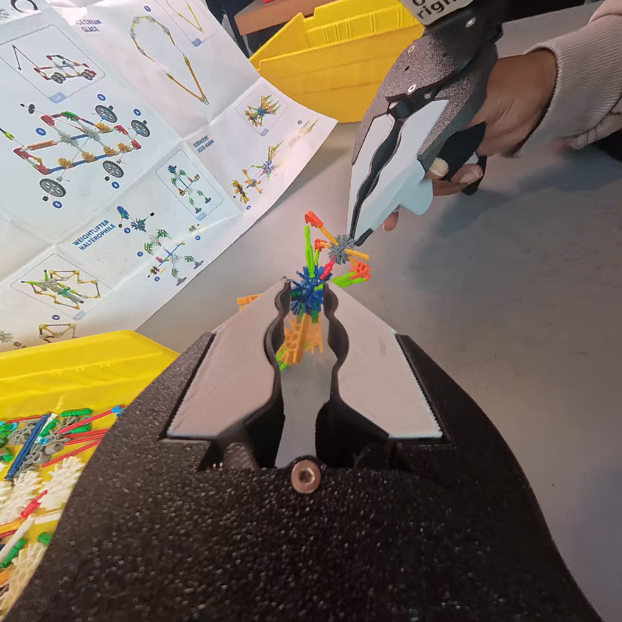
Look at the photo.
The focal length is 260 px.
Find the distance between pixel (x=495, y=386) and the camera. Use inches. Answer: 7.1 in
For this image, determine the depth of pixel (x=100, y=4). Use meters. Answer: 0.287 m
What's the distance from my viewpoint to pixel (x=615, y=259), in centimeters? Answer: 20.3 cm
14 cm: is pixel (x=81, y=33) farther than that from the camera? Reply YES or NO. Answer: YES
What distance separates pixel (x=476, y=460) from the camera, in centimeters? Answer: 5.9 cm
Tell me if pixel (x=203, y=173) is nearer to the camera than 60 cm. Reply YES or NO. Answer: YES
